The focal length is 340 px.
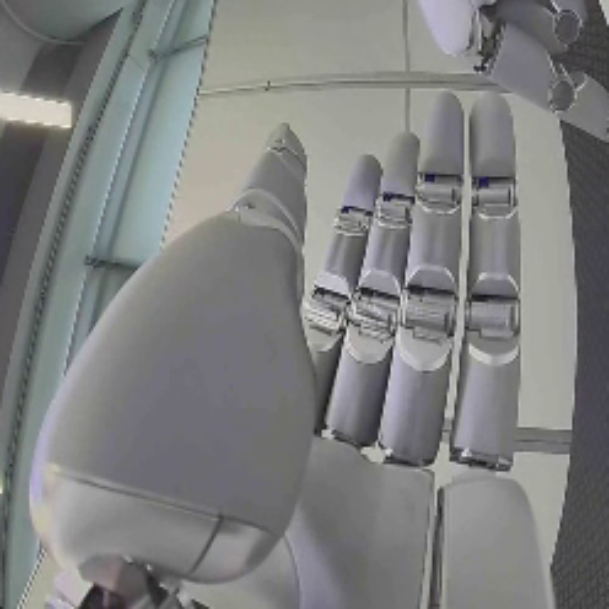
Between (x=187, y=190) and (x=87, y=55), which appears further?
(x=87, y=55)

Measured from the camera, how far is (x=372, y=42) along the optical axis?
3.152 feet

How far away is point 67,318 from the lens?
1.660m

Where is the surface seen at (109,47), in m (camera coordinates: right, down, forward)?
(-1.127, -1.185, 1.472)

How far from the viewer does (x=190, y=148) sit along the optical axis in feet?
3.798

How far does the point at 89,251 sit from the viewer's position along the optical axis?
5.739 feet

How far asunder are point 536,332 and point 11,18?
8.089 ft

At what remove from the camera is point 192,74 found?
67.67 inches

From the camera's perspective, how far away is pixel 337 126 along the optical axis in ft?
3.219

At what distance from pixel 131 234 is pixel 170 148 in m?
0.473

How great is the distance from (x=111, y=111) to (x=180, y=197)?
107.4 centimetres

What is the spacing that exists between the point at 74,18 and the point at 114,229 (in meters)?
1.039

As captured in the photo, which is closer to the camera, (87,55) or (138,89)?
(87,55)

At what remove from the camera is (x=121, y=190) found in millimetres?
1820

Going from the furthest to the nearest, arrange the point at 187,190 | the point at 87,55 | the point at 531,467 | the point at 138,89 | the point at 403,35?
the point at 138,89 > the point at 87,55 > the point at 187,190 > the point at 403,35 > the point at 531,467

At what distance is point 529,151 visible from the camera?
2.616 feet

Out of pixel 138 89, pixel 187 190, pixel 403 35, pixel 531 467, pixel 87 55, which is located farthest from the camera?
pixel 138 89

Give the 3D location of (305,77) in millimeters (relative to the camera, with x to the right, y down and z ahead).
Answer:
(17, -618, 1030)

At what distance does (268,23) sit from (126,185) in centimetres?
125.6

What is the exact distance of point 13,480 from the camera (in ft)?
4.515

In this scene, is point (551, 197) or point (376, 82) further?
point (376, 82)

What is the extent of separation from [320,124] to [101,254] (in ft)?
5.076

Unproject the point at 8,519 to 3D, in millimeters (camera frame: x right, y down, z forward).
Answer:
(-1700, 1137, 1370)
